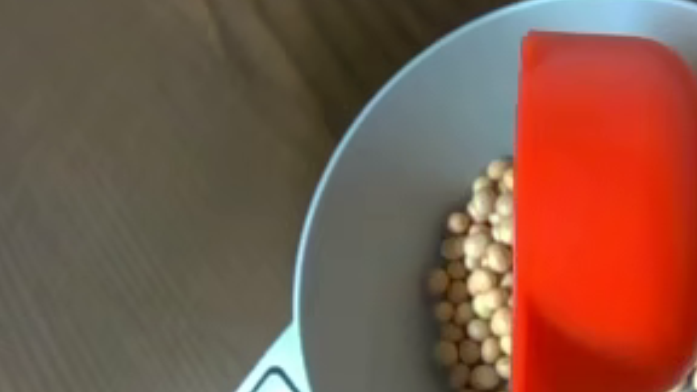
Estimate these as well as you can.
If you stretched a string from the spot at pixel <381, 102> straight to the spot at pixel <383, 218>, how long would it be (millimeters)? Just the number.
28

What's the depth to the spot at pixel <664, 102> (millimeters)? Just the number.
103

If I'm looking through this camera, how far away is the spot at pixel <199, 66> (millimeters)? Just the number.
341

